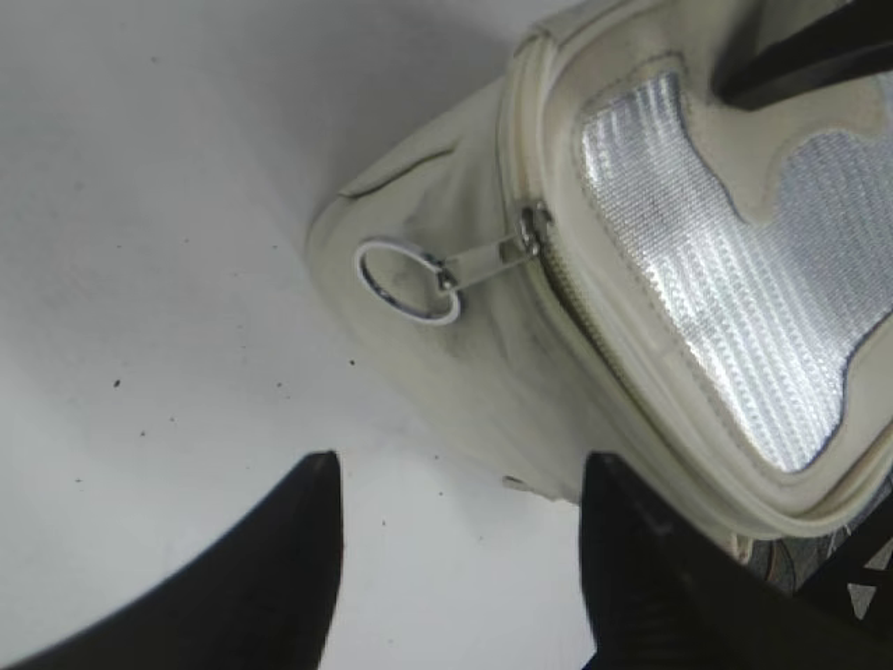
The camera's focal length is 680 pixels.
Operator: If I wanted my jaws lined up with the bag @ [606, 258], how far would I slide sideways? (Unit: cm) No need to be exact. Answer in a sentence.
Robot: To line the gripper up with the bag @ [606, 258], it needs to move 3 cm right.
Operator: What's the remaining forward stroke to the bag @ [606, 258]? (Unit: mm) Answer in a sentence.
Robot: The forward distance from the fingertips along the approach axis to the bag @ [606, 258] is 41 mm.
